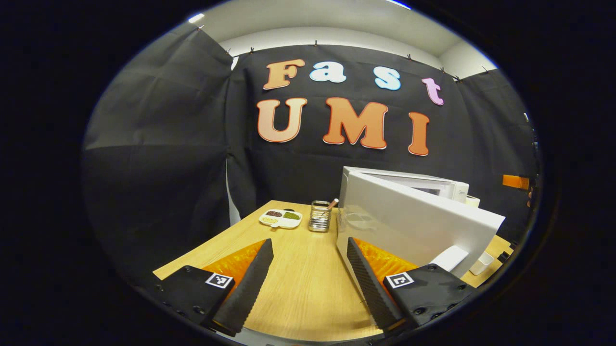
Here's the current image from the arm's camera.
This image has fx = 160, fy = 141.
Operator: What's the extra depth of the surface at 309,119 beyond the surface at 238,276 in centimetres? Roughly is fine.
Robot: 76 centimetres more distance.
Operator: Checking: how far is the surface at 223,189 from my camera right now in centimetres? Roughly is fine.
Robot: Approximately 95 centimetres.
Operator: Need depth of the surface at 248,157 from the camera. [centimetres] Roughly is fine.
Robot: Around 104 centimetres.
Operator: What's the distance to the surface at 307,160 from the camera position in centimetres? Roughly is fine.
Robot: The depth is 88 centimetres.
Operator: At what distance from the camera does the surface at 222,189 appear in centimetres? Roughly is fine.
Robot: 94 centimetres, roughly.
Operator: What is the Euclidean distance between the surface at 307,160 and the surface at 248,157 in centimetres? Roughly is fine.
Robot: Around 46 centimetres.
